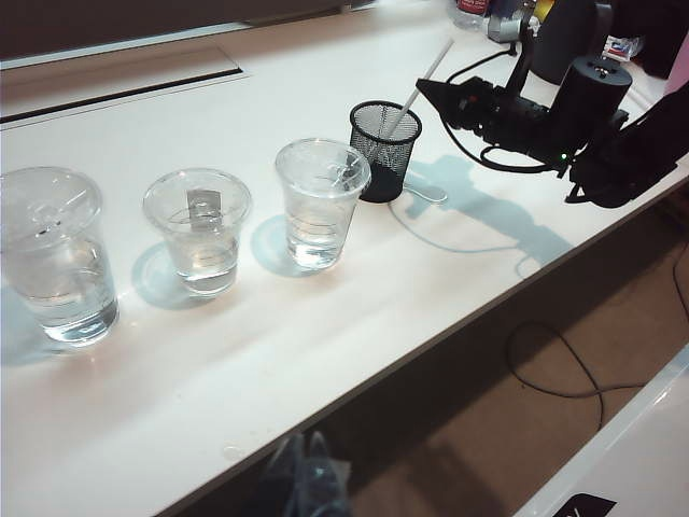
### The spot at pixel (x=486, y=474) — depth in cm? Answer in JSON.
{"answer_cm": 112.7}

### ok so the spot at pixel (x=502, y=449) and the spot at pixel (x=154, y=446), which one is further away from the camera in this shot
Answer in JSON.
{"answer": "spot at pixel (x=502, y=449)"}

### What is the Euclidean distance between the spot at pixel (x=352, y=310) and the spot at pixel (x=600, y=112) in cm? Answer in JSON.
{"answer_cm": 32.2}

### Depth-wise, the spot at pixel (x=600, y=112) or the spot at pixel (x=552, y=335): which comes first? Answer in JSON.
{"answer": "spot at pixel (x=600, y=112)"}

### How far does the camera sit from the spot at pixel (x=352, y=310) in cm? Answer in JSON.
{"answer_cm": 53.0}

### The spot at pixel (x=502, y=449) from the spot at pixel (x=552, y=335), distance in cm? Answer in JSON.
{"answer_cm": 41.0}

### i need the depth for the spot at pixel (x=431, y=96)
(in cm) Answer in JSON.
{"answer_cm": 58.5}

